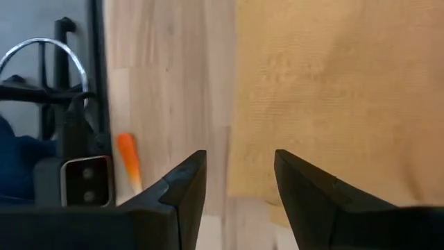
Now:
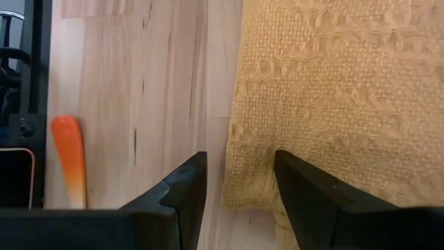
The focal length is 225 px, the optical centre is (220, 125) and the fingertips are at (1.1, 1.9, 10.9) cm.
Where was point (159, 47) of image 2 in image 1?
[178, 84]
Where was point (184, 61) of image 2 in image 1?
[195, 92]
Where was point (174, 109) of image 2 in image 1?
[192, 123]
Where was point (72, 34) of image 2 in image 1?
[121, 79]
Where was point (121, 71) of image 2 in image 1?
[155, 101]
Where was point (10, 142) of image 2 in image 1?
[90, 153]
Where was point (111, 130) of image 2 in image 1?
[153, 140]
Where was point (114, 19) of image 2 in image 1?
[147, 67]
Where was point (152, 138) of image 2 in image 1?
[180, 143]
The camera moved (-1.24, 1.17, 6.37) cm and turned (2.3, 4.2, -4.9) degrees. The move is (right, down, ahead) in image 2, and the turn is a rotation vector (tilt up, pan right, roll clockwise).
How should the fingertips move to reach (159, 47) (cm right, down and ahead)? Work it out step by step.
Same point in image 1: (178, 84)
Lens distortion: small
With the camera's turn undone = (178, 84) rotated by (-2.3, -4.2, 4.9) degrees = (164, 89)
Shift in y = 89 - 47 = 42 px
Pixels from centre = 89 - 125 = -36 px
Depth = (focal length * move down - pixels from centre * move ahead) / shift = (225 * 1.17 - (-36) * 6.37) / 42 = (263.25 - (-229.32)) / 42 = 492.57 / 42 = 11.7 cm
Right of the camera = (x - centre x) * depth / focal length = (159 - 220) * 11.7 / 225 = -3.2 cm
Down from the camera = (y - centre y) * depth / focal length = (47 - 125) * 11.7 / 225 = -4.1 cm
Offset = (right, down, depth) - fingertips = (-3.2, -4.1, 11.7) - (1.1, 1.9, 10.9) = (-4.3, -6.0, 0.8) cm
Between the fingers? no
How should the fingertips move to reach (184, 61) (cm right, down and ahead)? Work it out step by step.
Same point in image 1: (195, 92)
Lens distortion: small
With the camera's turn undone = (195, 92) rotated by (-2.3, -4.2, 4.9) degrees = (181, 98)
Shift in y = 98 - 61 = 37 px
Pixels from centre = 98 - 125 = -27 px
Depth = (focal length * move down - pixels from centre * move ahead) / shift = (225 * 1.17 - (-27) * 6.37) / 37 = (263.25 - (-171.99)) / 37 = 435.24 / 37 = 11.8 cm
Right of the camera = (x - centre x) * depth / focal length = (184 - 220) * 11.8 / 225 = -1.9 cm
Down from the camera = (y - centre y) * depth / focal length = (61 - 125) * 11.8 / 225 = -3.4 cm
Offset = (right, down, depth) - fingertips = (-1.9, -3.4, 11.8) - (1.1, 1.9, 10.9) = (-3.0, -5.3, 0.9) cm
Between the fingers? no
